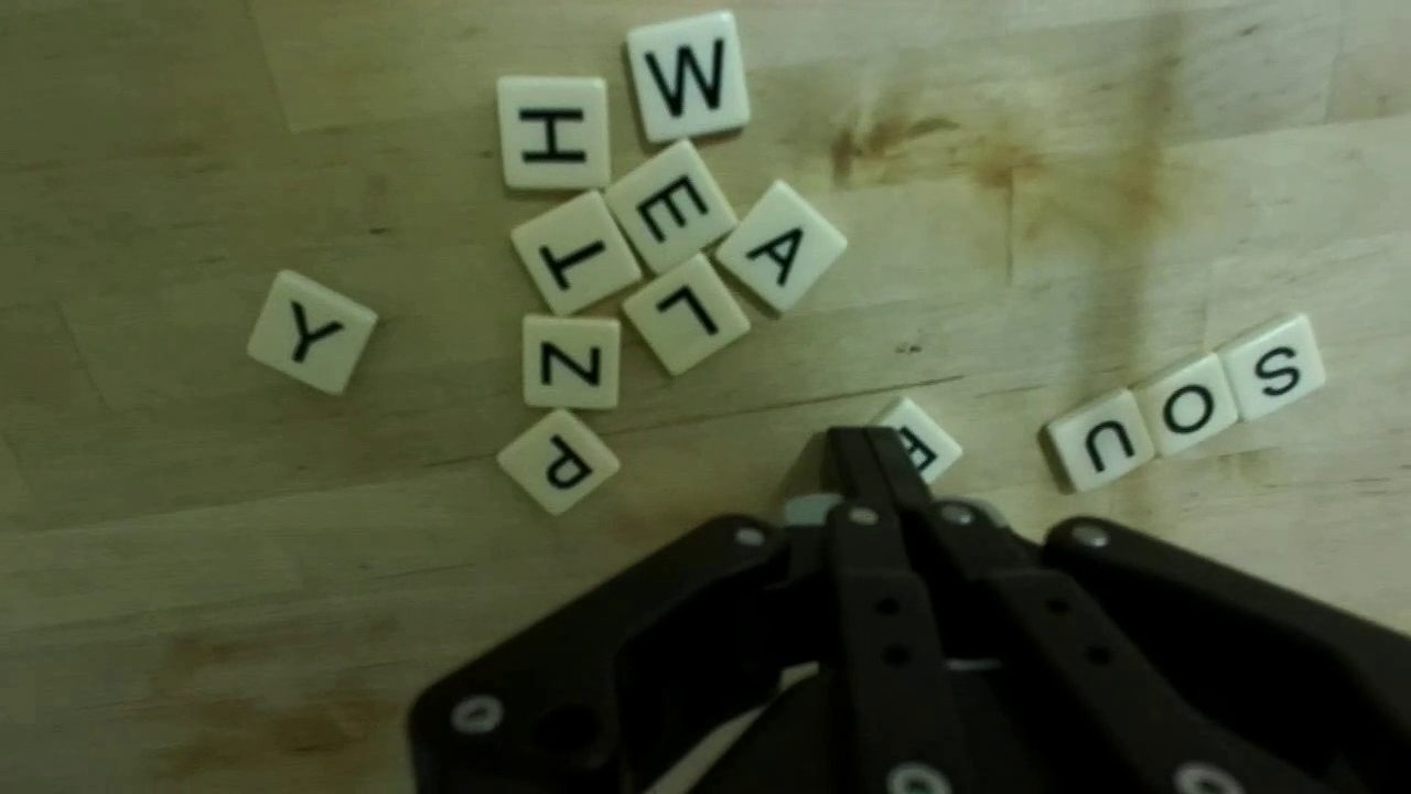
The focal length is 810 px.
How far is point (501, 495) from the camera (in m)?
0.17
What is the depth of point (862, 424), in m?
0.17
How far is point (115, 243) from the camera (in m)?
0.15
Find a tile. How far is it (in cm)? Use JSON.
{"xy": [311, 334], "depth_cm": 15.3}
